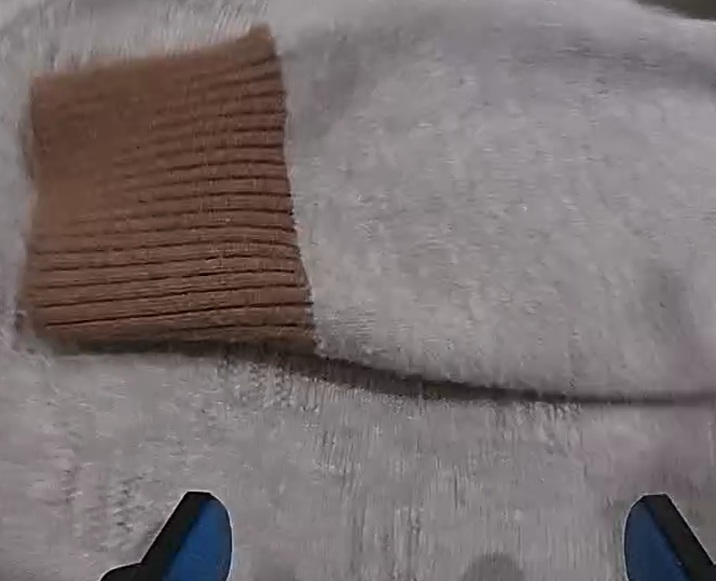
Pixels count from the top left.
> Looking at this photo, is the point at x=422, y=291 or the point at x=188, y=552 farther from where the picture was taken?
point at x=422, y=291
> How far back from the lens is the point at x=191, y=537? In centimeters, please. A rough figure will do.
10
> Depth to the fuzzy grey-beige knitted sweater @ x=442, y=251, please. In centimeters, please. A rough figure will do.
15
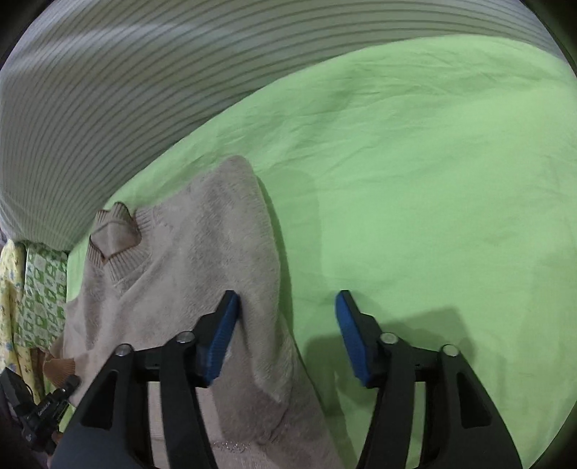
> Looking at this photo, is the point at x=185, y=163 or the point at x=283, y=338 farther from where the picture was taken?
point at x=185, y=163
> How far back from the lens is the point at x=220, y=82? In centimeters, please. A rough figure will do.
17
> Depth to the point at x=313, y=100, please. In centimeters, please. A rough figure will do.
18
